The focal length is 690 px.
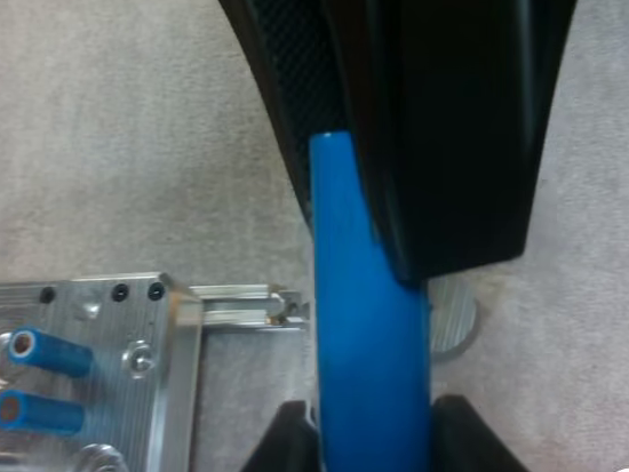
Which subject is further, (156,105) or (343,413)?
(156,105)

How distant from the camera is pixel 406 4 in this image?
8.1 cm

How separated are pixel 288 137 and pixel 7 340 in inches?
13.49

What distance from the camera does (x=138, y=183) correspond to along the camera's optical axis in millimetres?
470

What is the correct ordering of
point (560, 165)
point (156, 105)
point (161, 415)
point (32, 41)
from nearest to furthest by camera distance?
point (161, 415)
point (560, 165)
point (156, 105)
point (32, 41)

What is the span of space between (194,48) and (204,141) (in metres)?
0.075

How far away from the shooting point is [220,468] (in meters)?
0.391

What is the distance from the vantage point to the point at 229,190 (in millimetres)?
449

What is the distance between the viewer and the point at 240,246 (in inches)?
17.05

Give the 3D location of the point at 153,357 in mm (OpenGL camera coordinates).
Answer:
(-82, -62, -363)

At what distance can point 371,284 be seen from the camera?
9.3 centimetres

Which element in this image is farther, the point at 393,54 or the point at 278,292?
the point at 278,292

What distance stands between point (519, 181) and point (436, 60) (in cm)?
1.9

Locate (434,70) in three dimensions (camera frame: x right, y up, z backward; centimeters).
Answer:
(1.4, 2.0, -8.3)

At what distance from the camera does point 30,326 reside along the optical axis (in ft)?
1.286

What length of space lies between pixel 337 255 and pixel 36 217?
433 mm

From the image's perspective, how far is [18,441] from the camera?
0.371 m

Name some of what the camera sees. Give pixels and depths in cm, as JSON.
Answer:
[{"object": "fixture", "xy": [94, 329], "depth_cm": 37.9}, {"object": "cylinder", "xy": [367, 341], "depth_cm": 8.4}]
